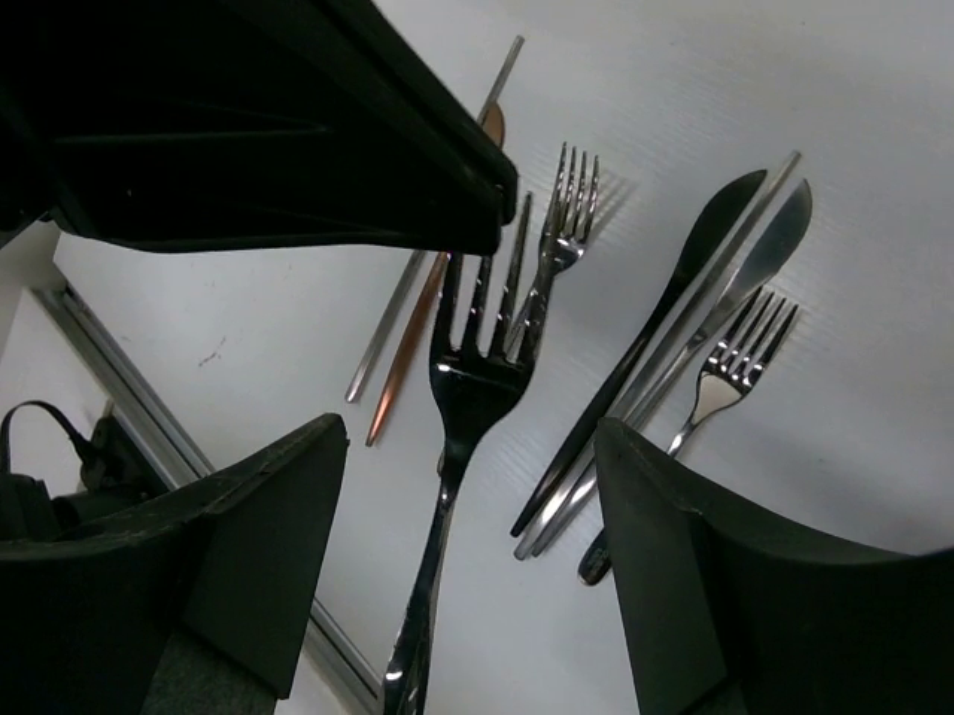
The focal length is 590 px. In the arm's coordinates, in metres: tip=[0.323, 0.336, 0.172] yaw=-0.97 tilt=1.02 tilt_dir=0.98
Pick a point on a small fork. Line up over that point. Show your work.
Small fork: pixel (474, 388)
Where the gripper would land: (467, 428)
Gap right in the image ~ 0.005 m
Gap up in the image ~ 0.010 m
Image right, in the arm's axes = (cos(yaw), sin(yaw)) = (cos(-0.97), sin(-0.97)) = (0.565, -0.825)
Image up, in the arm's axes = (-sin(yaw), cos(yaw)) = (0.825, 0.565)
Move = gap right * image right + gap up * image up = 0.005 * (0.565, -0.825) + 0.010 * (0.825, 0.565) = (0.011, 0.002) m
New position = tip + move = (0.323, 0.336) + (0.011, 0.002) = (0.334, 0.338) m
Distance to move = sqrt(0.011**2 + 0.002**2) = 0.011 m
Lined up to begin with (within 0.02 m)? 0.011 < 0.02, so yes
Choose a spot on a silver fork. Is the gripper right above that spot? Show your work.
Silver fork: pixel (734, 368)
Where the gripper would land: (467, 428)
Gap right in the image ~ 0.040 m
Gap up in the image ~ 0.018 m
Image right, in the arm's axes = (cos(yaw), sin(yaw)) = (cos(-0.97), sin(-0.97)) = (0.565, -0.825)
Image up, in the arm's axes = (-sin(yaw), cos(yaw)) = (0.825, 0.565)
Move = gap right * image right + gap up * image up = 0.040 * (0.565, -0.825) + 0.018 * (0.825, 0.565) = (0.037, -0.023) m
New position = tip + move = (0.323, 0.336) + (0.037, -0.023) = (0.360, 0.313) m
Distance to move = sqrt(0.037**2 + (-0.023)**2) = 0.044 m
Lined up (within 0.02 m)? 0.044 >= 0.02, so no
